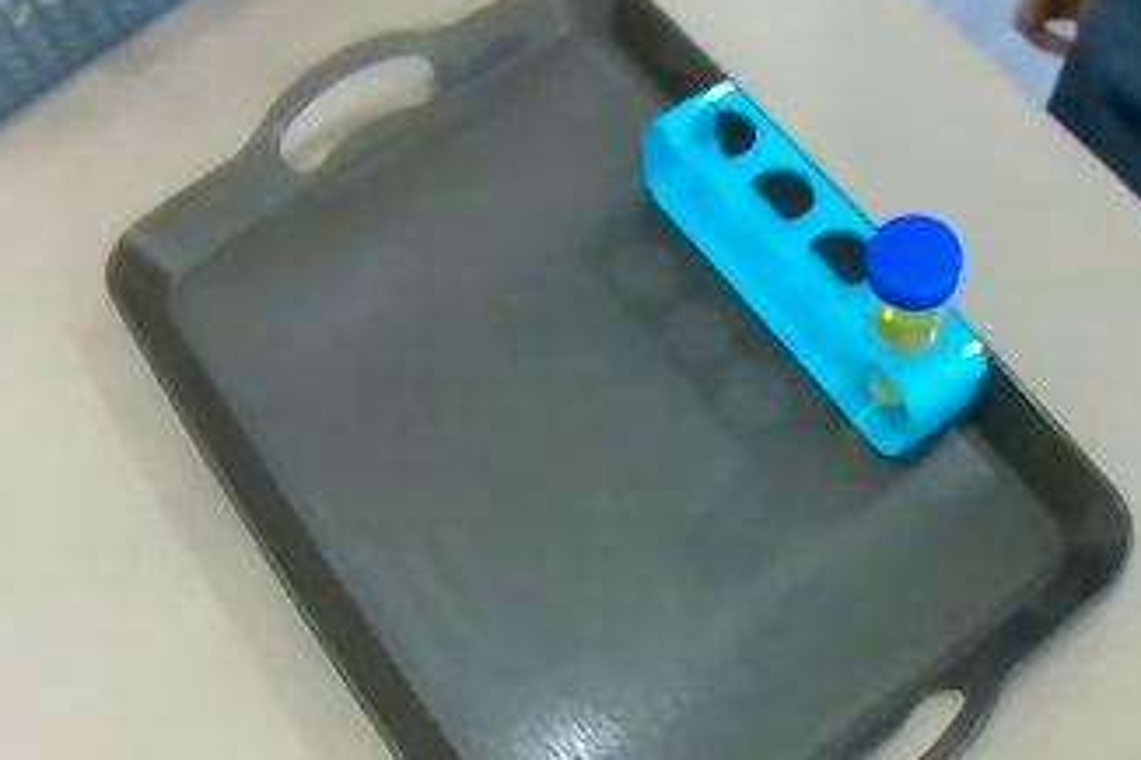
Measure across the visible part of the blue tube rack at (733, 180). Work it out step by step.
Physical span: about 17.4 cm
Edge pixels: (671, 111), (951, 419)
Span in the image = sqrt((951 - 671)^2 + (419 - 111)^2) = 416 px
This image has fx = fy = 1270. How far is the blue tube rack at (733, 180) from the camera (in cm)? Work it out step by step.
Depth = focal length * physical span / span in the image = 1270 * 17.4 / 416 = 53.1 cm
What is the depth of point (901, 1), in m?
0.623
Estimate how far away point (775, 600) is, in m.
0.500
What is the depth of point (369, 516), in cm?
51.2
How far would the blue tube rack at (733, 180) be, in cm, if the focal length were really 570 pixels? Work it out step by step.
Depth = focal length * physical span / span in the image = 570 * 17.4 / 416 = 23.8 cm
